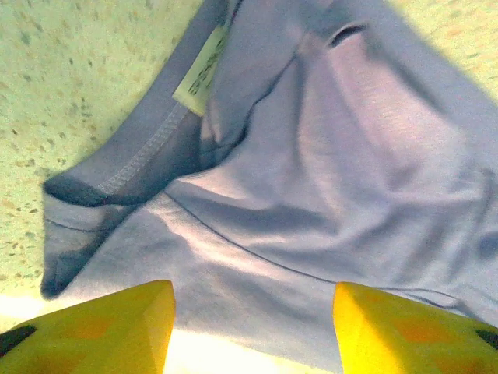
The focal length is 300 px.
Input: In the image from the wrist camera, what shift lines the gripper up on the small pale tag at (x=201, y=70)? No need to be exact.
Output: Left: 3 cm, up: 6 cm
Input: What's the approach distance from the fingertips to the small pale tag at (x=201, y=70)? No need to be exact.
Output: ~8 cm
